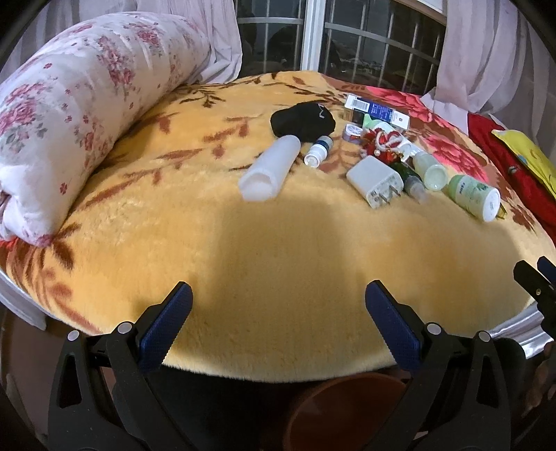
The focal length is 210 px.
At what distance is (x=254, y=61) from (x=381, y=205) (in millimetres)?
736

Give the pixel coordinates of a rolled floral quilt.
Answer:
[86,104]

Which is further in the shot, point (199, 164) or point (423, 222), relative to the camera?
point (199, 164)

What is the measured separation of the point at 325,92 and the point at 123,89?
17.79 inches

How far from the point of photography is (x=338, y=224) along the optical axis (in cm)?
15.9

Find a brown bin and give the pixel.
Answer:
(347, 412)

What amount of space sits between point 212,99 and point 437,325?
0.505 metres

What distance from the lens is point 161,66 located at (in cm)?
25.5

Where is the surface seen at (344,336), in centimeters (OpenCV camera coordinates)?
(4.0, 6.7, 11.3)

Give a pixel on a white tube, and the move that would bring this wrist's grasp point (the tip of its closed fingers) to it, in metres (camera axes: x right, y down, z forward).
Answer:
(270, 168), offset (-0.006, -0.076, 0.023)

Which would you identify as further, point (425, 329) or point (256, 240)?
point (256, 240)

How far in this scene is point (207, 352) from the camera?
0.350 ft

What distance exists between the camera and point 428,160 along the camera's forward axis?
0.783 ft

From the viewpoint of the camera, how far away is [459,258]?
133mm

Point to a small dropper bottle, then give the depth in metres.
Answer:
(318, 151), 0.243 metres

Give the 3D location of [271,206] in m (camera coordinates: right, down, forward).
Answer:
(-0.006, -0.015, 0.168)

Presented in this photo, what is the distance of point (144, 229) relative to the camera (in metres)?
0.137

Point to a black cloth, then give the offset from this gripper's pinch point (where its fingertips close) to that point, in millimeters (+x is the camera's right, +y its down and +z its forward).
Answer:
[302,120], offset (30, -169, 117)

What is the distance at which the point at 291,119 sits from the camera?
247 millimetres

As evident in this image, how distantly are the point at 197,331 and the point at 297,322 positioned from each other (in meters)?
0.060

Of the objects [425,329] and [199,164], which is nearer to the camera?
[425,329]

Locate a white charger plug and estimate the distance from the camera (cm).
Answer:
(377, 180), 17.4 cm

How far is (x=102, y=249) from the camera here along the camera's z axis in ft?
0.391
